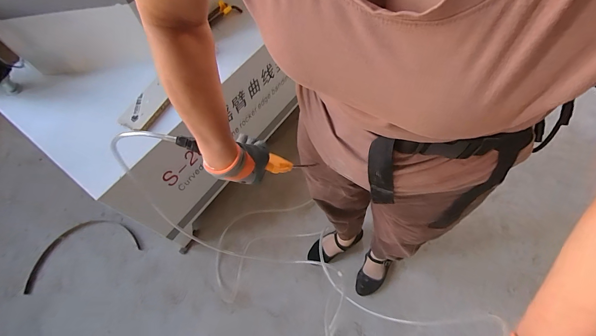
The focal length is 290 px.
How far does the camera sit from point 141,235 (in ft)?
4.26

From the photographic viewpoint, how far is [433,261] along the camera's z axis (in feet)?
3.96

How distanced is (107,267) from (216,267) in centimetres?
47.8

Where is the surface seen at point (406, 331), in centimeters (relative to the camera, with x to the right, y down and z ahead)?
(40.8, 61.4, 109.7)

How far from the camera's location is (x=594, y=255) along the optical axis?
0.824ft

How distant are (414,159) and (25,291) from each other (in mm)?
1577

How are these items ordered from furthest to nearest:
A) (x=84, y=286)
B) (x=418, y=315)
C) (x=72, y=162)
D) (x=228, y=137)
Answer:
(x=84, y=286) → (x=418, y=315) → (x=72, y=162) → (x=228, y=137)

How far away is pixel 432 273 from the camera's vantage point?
3.891 feet

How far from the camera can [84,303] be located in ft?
3.92

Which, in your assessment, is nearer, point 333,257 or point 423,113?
point 423,113

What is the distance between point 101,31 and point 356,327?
1.46m

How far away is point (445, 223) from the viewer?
54.2cm

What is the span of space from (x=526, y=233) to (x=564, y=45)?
140.5cm

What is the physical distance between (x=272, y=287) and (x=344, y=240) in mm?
357

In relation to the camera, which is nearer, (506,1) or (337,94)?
(506,1)

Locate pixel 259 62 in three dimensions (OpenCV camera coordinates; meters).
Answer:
(-0.139, -0.377, 1.047)

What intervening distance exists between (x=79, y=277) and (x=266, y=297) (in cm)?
80.0

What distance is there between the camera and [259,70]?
3.507 ft

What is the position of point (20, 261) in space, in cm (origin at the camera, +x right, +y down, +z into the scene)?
(-123.2, 41.4, 129.5)

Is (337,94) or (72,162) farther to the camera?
(72,162)

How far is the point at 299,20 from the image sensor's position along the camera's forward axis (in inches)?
8.59

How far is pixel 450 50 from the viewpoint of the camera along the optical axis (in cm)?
17.3

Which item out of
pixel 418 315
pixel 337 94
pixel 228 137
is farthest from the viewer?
pixel 418 315
